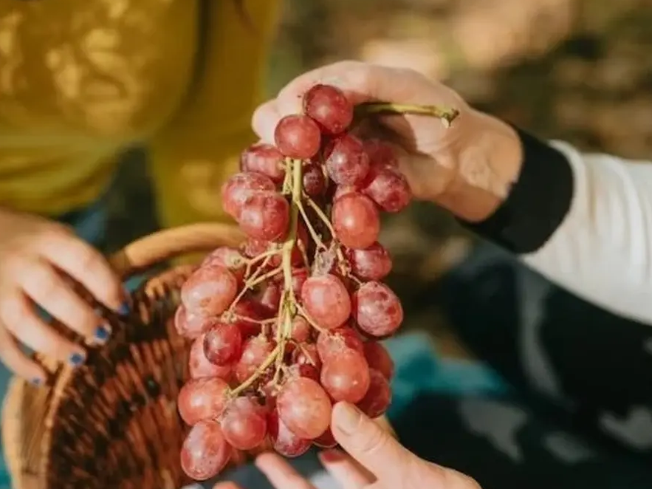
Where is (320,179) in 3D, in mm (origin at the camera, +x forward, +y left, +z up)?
(622, 4, 38)

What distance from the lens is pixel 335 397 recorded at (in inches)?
23.7

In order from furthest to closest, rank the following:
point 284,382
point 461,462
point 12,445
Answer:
point 461,462
point 12,445
point 284,382

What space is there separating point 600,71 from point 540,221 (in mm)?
909

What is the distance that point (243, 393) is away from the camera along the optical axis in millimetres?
611

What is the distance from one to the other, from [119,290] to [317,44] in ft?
3.04

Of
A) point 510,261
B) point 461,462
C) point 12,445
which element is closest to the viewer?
point 12,445

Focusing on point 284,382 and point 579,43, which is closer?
point 284,382

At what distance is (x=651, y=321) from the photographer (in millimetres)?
904

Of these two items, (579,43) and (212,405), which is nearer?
(212,405)

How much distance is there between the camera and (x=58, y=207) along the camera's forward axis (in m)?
1.05

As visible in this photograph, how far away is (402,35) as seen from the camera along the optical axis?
168 cm

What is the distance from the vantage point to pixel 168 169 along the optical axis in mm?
1110

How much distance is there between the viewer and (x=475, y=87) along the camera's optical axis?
160 centimetres

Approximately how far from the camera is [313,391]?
0.59 metres

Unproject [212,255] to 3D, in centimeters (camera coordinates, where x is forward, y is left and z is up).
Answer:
(66, 7, -1)

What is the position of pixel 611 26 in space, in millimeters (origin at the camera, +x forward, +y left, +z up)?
(1708, -458, 351)

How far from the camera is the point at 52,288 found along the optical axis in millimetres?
778

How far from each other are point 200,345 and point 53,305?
0.20 m

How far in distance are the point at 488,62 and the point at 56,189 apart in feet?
2.73

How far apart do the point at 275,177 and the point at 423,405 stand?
1.51ft

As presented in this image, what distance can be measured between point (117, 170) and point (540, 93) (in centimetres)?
72
